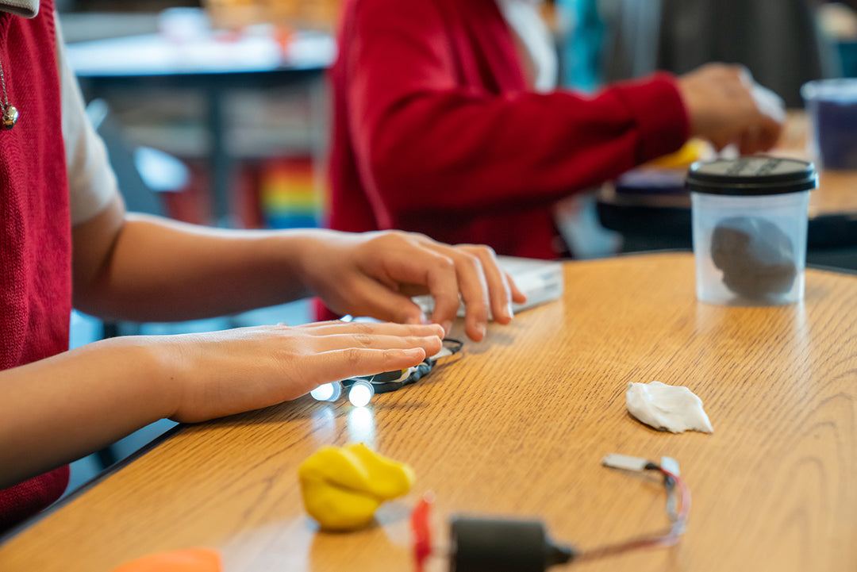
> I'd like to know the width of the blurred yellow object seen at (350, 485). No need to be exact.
0.05 m.
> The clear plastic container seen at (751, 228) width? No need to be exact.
0.07 m.
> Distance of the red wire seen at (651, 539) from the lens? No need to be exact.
0.54 m.
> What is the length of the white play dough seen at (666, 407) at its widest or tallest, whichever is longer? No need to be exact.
0.04 m.
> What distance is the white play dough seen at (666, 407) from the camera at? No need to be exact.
0.64 m.
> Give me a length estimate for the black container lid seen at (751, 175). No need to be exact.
0.08 m.
